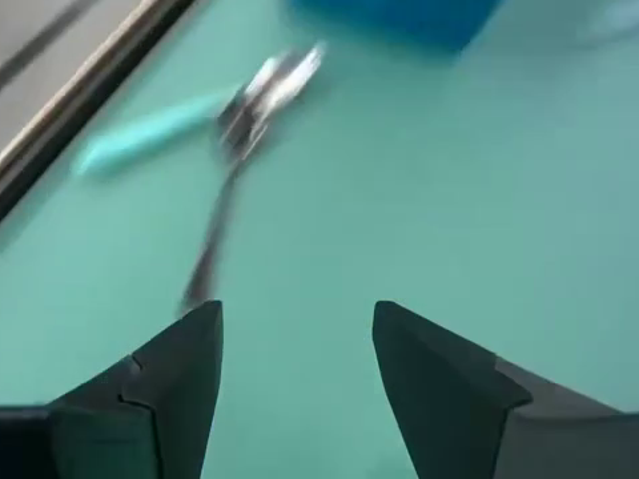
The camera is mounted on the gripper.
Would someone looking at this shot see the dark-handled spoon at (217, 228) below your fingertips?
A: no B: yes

A

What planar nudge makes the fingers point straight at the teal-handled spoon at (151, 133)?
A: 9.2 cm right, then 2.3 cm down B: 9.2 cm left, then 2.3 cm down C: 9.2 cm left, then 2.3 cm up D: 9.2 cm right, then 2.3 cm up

C

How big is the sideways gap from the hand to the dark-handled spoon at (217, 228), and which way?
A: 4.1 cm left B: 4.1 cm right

A

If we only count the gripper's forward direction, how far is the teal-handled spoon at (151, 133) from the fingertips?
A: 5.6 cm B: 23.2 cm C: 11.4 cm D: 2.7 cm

B

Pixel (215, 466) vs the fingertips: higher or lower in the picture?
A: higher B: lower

B

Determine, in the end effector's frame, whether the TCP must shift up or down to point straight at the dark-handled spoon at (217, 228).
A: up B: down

B

